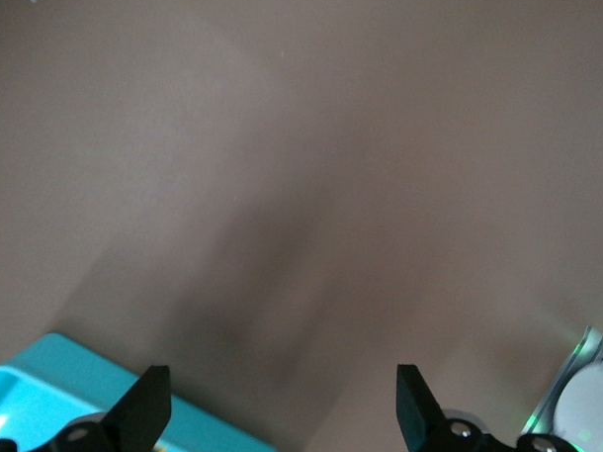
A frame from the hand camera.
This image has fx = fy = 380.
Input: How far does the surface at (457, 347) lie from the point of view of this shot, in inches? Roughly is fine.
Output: ~21 inches
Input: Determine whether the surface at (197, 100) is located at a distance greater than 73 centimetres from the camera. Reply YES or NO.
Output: NO
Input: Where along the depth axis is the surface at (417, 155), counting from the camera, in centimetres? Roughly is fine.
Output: ~48 centimetres
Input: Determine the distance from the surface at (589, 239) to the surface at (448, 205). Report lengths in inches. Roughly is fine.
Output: ~10 inches
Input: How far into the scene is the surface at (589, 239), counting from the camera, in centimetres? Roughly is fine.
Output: ~57 centimetres
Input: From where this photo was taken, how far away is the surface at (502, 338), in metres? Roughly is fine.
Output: ~0.54 metres
